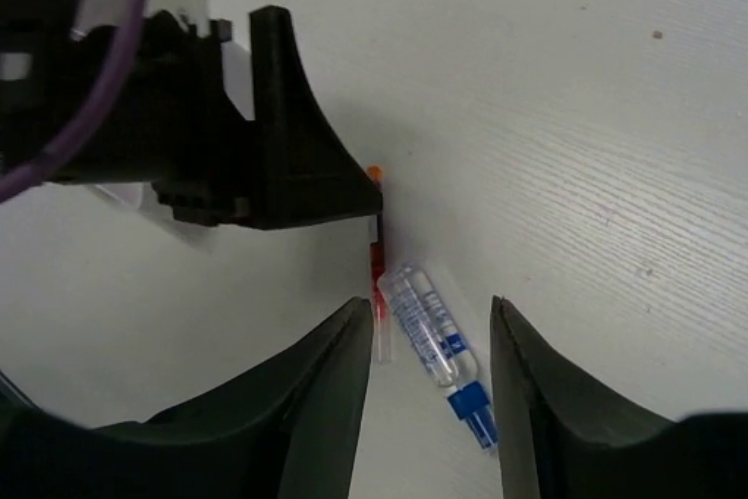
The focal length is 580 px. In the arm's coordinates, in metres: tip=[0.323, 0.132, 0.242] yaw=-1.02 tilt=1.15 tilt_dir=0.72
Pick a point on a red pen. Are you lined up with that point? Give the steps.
Red pen: at (377, 244)
Going straight down, the gripper lands at: (573, 352)
Offset right in the picture ≈ -0.136 m
Offset up in the picture ≈ 0.077 m
Picture right, in the arm's axes = (cos(yaw), sin(yaw)) = (cos(-1.02), sin(-1.02)) = (0.523, -0.852)
Picture up, in the arm's axes = (-sin(yaw), cos(yaw)) = (0.852, 0.523)
Move = offset right · picture right + offset up · picture up = -0.136 · (0.523, -0.852) + 0.077 · (0.852, 0.523) = (-0.006, 0.156) m
New position = tip + move = (0.323, 0.132) + (-0.006, 0.156) = (0.317, 0.288) m
Distance to move = √((-0.006)² + 0.156²) = 0.156 m
Lined up (within 0.02 m)? 0.156 ≥ 0.02, so no
